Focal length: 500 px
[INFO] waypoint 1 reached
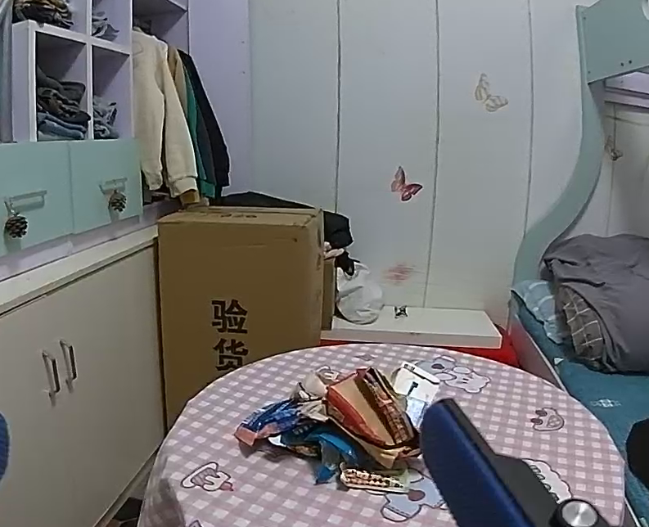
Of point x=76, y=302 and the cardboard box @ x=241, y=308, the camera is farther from the cardboard box @ x=241, y=308.
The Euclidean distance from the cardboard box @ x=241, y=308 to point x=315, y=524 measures 3.3 ft.
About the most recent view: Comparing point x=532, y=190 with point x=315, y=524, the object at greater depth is point x=532, y=190.
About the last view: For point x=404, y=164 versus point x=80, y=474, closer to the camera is point x=80, y=474.
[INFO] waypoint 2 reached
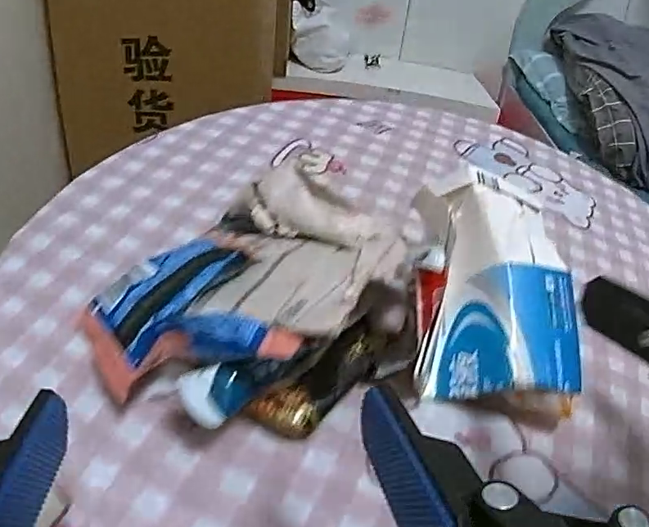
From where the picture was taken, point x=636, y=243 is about 1.2 ft away.
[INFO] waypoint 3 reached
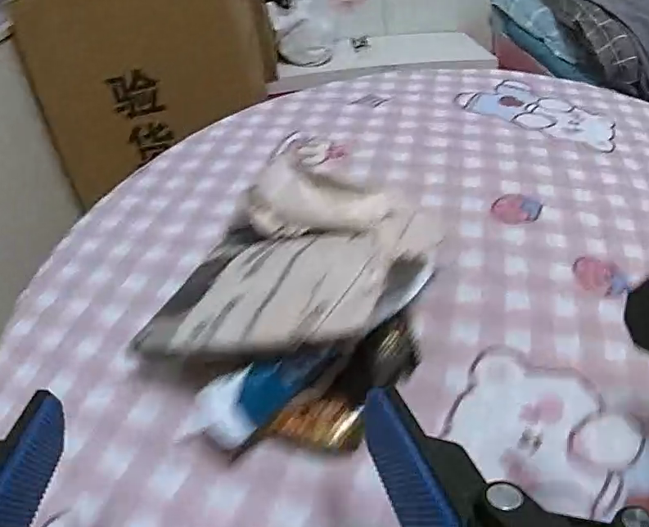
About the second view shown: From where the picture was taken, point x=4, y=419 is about 0.6 ft away.
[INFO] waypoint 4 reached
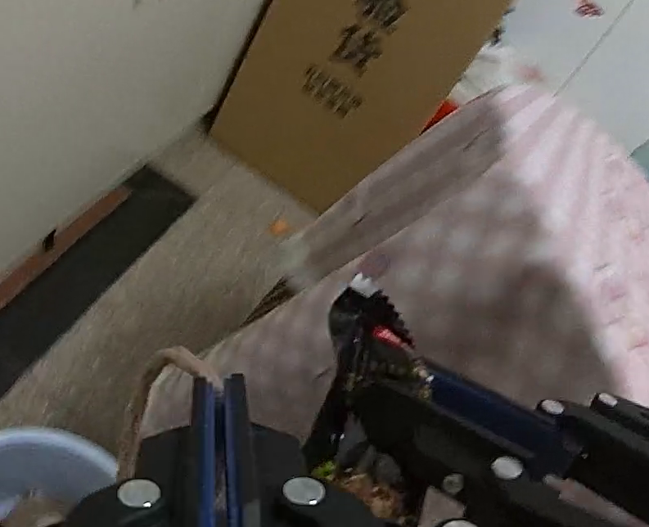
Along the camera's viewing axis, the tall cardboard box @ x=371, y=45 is 3.4 ft out.
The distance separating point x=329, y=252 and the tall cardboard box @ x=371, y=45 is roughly 2.5 ft.
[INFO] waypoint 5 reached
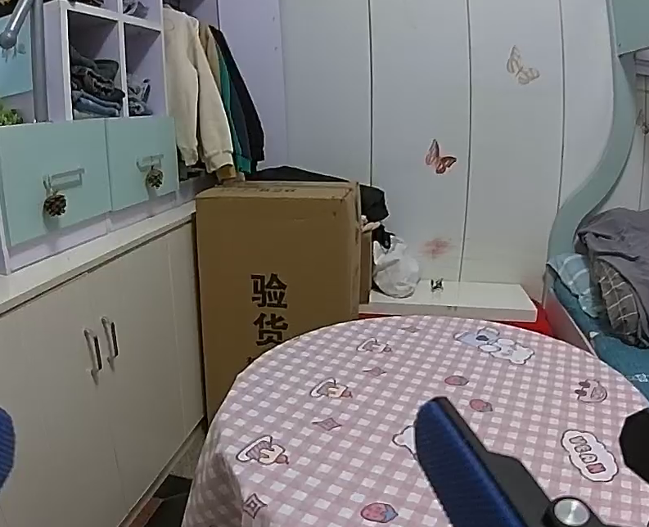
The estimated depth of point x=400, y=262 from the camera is 6.1 ft.
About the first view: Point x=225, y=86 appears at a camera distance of 6.2 ft.
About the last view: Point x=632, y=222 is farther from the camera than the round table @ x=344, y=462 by 3.9 ft.
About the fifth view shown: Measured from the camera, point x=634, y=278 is 4.5 ft away.
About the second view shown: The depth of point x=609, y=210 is 1.3 ft.
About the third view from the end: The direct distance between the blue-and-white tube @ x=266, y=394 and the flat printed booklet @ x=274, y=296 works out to 0.1 ft.
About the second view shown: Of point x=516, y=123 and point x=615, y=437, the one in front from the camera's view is point x=615, y=437.
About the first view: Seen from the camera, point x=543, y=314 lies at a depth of 5.8 ft.
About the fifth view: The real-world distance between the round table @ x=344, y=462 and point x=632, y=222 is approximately 5.6 ft.
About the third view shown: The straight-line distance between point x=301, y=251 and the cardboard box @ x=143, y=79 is 2.8 ft.
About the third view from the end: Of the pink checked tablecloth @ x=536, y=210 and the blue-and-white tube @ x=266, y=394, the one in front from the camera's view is the blue-and-white tube.
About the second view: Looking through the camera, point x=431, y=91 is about 4.6 ft away.
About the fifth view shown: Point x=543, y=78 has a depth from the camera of 5.9 ft.
